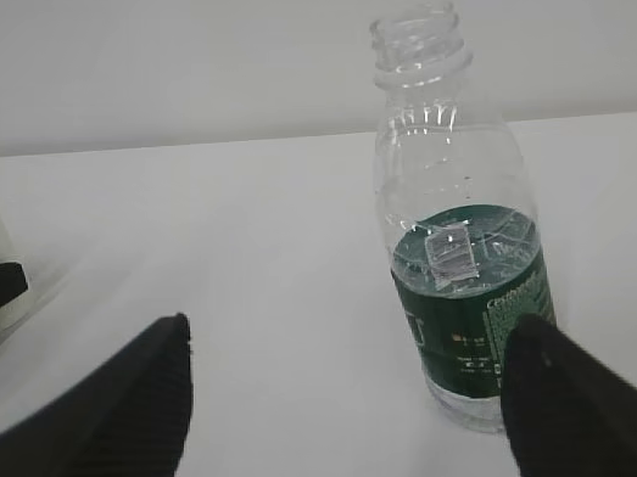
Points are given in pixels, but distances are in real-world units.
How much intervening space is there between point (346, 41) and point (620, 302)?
290 mm

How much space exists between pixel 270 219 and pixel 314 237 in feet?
0.162

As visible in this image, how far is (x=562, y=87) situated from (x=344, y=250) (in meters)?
0.218

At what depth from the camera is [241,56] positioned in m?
0.510

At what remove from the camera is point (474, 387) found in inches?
8.74

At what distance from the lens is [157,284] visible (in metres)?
0.408

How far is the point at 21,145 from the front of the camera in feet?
2.169

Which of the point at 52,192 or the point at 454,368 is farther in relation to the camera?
the point at 52,192

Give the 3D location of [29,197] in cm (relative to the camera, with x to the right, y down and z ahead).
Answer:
(-26.9, -3.9, 57.7)

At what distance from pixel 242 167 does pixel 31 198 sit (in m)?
0.210

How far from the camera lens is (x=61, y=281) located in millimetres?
442

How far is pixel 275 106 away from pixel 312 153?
0.064 m

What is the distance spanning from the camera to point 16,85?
608 mm

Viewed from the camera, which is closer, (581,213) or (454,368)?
(454,368)

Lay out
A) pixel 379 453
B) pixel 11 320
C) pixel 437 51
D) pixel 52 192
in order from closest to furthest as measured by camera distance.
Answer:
pixel 437 51
pixel 379 453
pixel 11 320
pixel 52 192

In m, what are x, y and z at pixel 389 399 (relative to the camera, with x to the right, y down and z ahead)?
(0.033, 0.075, 0.281)

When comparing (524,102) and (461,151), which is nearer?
(461,151)

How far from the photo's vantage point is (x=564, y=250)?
1.093 feet

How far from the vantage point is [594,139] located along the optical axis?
0.413m

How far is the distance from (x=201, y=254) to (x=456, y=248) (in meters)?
0.262

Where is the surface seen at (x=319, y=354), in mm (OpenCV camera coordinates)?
(1, 61, 316)

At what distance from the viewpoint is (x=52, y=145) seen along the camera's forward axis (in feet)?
2.125

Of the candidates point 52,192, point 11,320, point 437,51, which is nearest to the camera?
point 437,51
